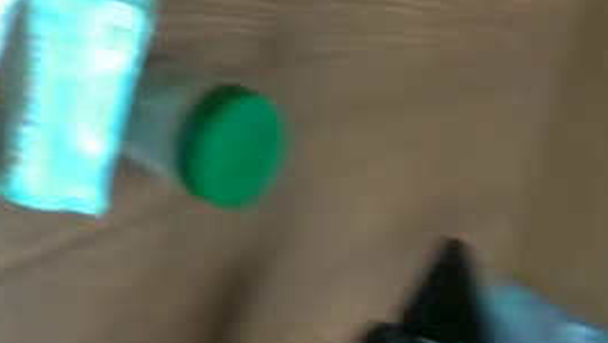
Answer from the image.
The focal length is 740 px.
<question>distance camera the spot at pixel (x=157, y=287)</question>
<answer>0.513 m.</answer>
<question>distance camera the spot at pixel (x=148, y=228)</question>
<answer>0.488 m.</answer>
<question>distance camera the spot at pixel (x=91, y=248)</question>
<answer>0.455 m.</answer>
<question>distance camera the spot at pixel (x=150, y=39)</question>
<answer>0.435 m.</answer>
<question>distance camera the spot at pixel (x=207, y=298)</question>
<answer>0.560 m.</answer>
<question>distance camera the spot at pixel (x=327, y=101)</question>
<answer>0.589 m.</answer>
